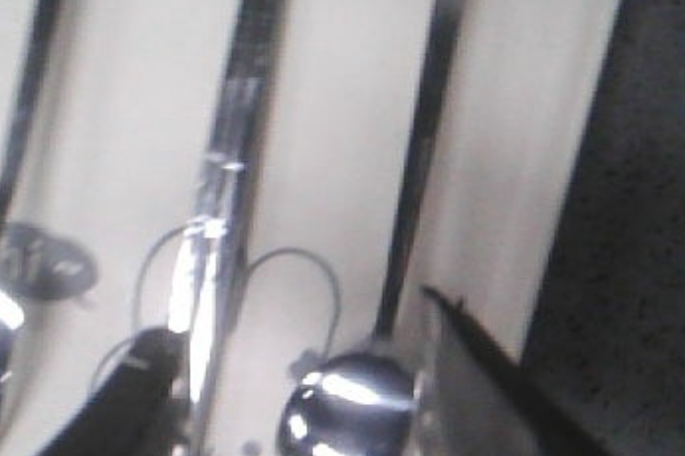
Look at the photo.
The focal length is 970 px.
how far left or right do the fingers have to go to be in line with the spoon at (347, 447)
Give it in centimetres.

Right 1 cm

How far must I push the gripper forward so the fingertips line up with the spoon at (347, 447) in centimetres?

8 cm

